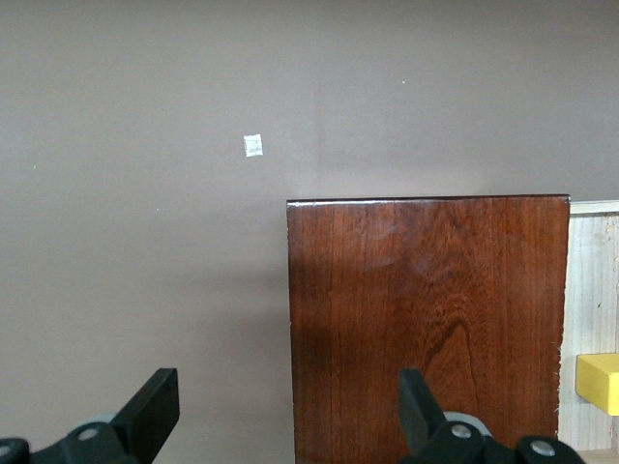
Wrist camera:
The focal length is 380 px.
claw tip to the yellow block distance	42.6 centimetres
